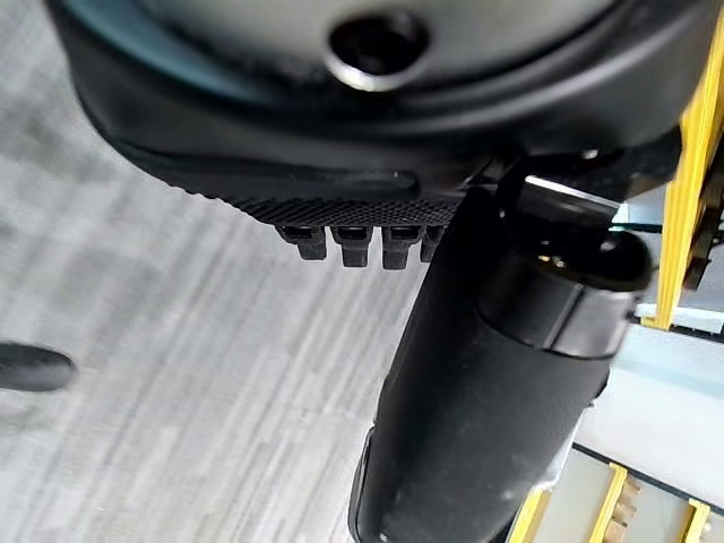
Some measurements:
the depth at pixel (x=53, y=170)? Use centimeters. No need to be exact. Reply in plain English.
The distance from the camera to pixel (x=53, y=170) is 44 centimeters.
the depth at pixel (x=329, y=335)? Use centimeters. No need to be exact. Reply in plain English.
The distance from the camera to pixel (x=329, y=335) is 91 centimeters.
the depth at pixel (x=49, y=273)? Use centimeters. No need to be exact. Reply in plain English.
The distance from the camera to pixel (x=49, y=273) is 47 centimeters.
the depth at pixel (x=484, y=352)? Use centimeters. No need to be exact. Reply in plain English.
The distance from the camera to pixel (x=484, y=352) is 6 centimeters.
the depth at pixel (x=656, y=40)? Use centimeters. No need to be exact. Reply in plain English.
The distance from the camera to pixel (x=656, y=40) is 4 centimeters.
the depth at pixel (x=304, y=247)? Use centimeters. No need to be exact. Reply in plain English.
The distance from the camera to pixel (x=304, y=247) is 17 centimeters.
